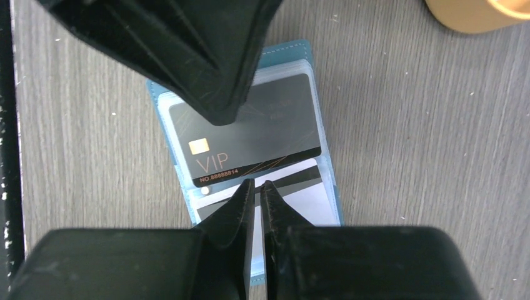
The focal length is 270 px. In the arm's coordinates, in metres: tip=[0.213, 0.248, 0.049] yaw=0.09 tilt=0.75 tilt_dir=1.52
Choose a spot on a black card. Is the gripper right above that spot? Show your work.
Black card: pixel (262, 124)
Spot straight below the gripper: (252, 176)
Offset right in the picture: about 0.006 m
Offset up in the picture: about 0.033 m
Picture right, in the arm's axes = (cos(yaw), sin(yaw)) = (cos(0.09), sin(0.09)) = (0.996, 0.090)
Picture up, in the arm's axes = (-sin(yaw), cos(yaw)) = (-0.090, 0.996)
Move = offset right * picture right + offset up * picture up = 0.006 * (0.996, 0.090) + 0.033 * (-0.090, 0.996) = (0.003, 0.033) m
Goal = tip + move = (0.213, 0.248) + (0.003, 0.033) = (0.216, 0.281) m
Length of the move = sqrt(0.003^2 + 0.033^2) = 0.033 m
Lined up (within 0.02 m)? 0.033 >= 0.02, so no
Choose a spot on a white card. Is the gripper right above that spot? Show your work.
White card: pixel (300, 197)
Spot straight below the gripper: (252, 176)
Offset right in the picture: about 0.032 m
Offset up in the picture: about -0.016 m
Picture right, in the arm's axes = (cos(yaw), sin(yaw)) = (cos(0.09), sin(0.09)) = (0.996, 0.090)
Picture up, in the arm's axes = (-sin(yaw), cos(yaw)) = (-0.090, 0.996)
Move = offset right * picture right + offset up * picture up = 0.032 * (0.996, 0.090) + (-0.016) * (-0.090, 0.996) = (0.033, -0.013) m
Goal = tip + move = (0.213, 0.248) + (0.033, -0.013) = (0.246, 0.235) m
Length of the move = sqrt(0.033^2 + (-0.013)^2) = 0.035 m
Lined up (within 0.02 m)? 0.035 >= 0.02, so no
